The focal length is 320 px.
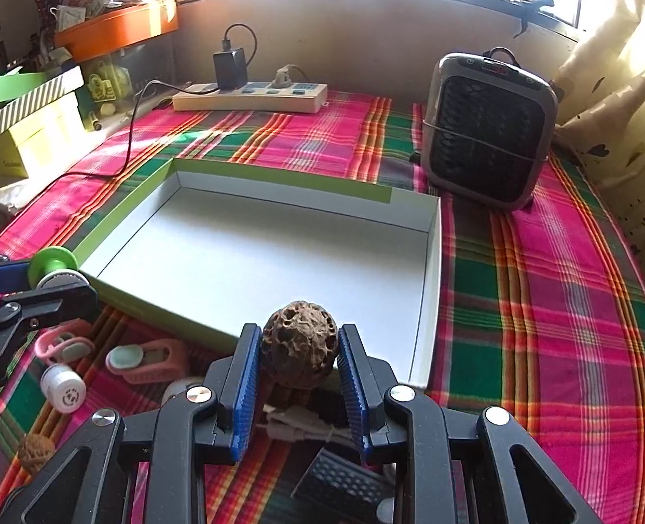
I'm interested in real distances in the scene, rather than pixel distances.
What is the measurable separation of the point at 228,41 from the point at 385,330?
1.587 feet

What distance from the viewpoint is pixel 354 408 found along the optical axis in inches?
3.30

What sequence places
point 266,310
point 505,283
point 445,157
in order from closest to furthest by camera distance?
point 266,310 → point 505,283 → point 445,157

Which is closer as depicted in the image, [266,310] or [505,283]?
[266,310]

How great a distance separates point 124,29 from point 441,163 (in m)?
0.567

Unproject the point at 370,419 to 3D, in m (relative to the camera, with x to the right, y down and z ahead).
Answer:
(0.013, 0.040, 0.075)

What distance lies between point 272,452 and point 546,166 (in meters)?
0.473

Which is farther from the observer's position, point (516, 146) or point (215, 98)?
point (215, 98)

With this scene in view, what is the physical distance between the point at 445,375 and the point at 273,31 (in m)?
0.622

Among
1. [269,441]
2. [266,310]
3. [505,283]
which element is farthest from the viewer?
[505,283]

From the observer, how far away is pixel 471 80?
21.1 centimetres

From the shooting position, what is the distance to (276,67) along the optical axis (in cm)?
54.3

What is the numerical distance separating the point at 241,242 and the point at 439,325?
15.6 centimetres

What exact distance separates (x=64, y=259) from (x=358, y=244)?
200mm

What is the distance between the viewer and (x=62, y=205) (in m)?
0.284

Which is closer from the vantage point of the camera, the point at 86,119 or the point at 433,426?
the point at 433,426

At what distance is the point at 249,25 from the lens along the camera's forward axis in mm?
492

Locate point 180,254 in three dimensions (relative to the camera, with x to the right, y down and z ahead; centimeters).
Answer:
(-11.0, -0.5, 23.1)

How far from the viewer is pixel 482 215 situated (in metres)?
0.272

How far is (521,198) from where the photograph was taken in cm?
24.7

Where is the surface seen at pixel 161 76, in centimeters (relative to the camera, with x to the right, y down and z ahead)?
(-34.2, -40.6, 54.5)

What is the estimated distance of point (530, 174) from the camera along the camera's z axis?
22.8 centimetres

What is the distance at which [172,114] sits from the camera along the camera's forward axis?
17.86 inches
